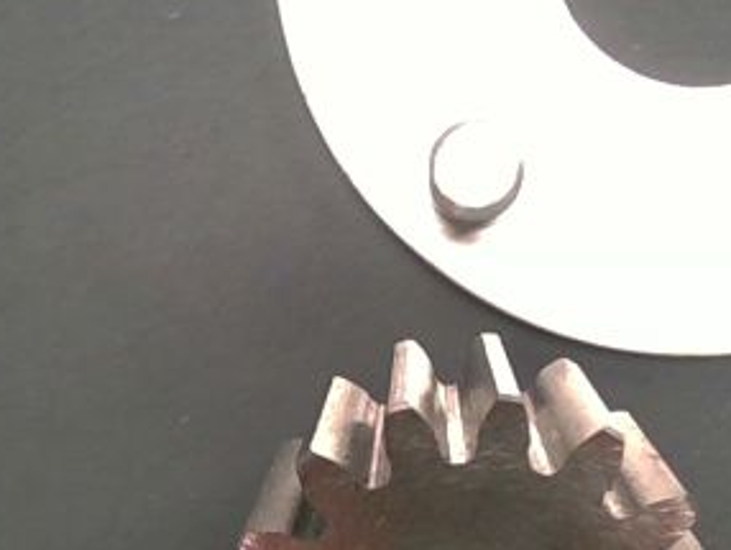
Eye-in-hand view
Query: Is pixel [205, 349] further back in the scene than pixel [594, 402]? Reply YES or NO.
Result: YES
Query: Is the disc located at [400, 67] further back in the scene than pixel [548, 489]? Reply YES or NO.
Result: YES
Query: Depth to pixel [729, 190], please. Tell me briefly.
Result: Roughly 16.3 centimeters from the viewpoint.
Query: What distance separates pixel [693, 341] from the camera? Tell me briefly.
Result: 16.4 centimeters or so.
